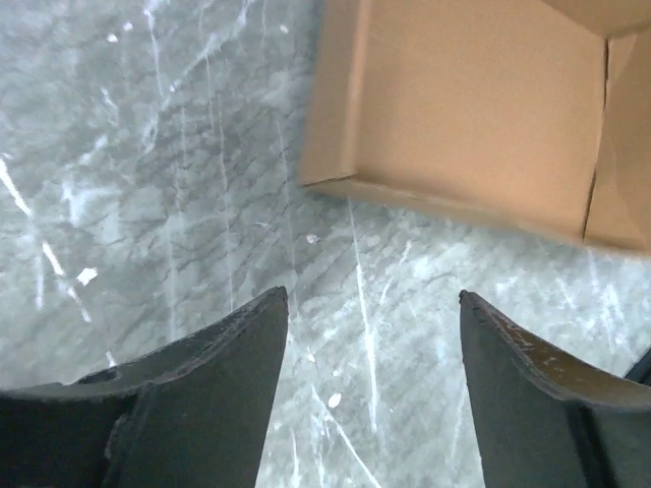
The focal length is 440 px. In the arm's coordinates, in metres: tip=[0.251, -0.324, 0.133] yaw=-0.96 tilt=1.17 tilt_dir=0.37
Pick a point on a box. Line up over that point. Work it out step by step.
Box: at (492, 117)
Going straight down, the gripper lands at: (281, 316)
Gap right in the image ~ 0.146 m
Gap up in the image ~ 0.154 m
Image right, in the arm's axes = (cos(yaw), sin(yaw)) = (cos(-0.96), sin(-0.96)) = (0.574, -0.819)
Image up, in the arm's axes = (-sin(yaw), cos(yaw)) = (0.819, 0.574)
Move = gap right * image right + gap up * image up = 0.146 * (0.574, -0.819) + 0.154 * (0.819, 0.574) = (0.210, -0.031) m
Target = tip + move = (0.251, -0.324) + (0.210, -0.031) = (0.461, -0.355) m
Length of the move = sqrt(0.210**2 + (-0.031)**2) = 0.212 m
Lined up already (within 0.02 m)? 0.212 >= 0.02, so no
